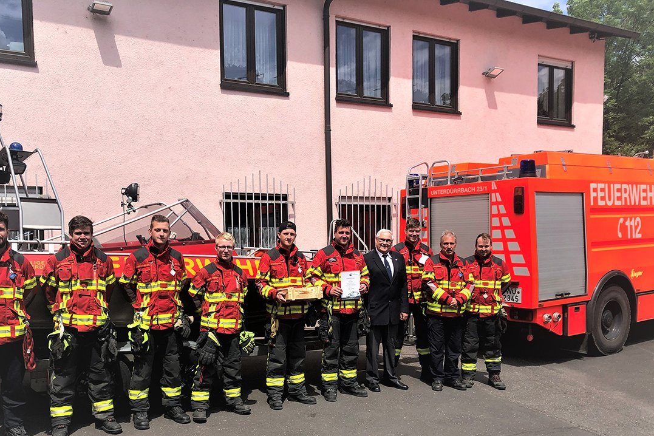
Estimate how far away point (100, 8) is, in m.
8.164
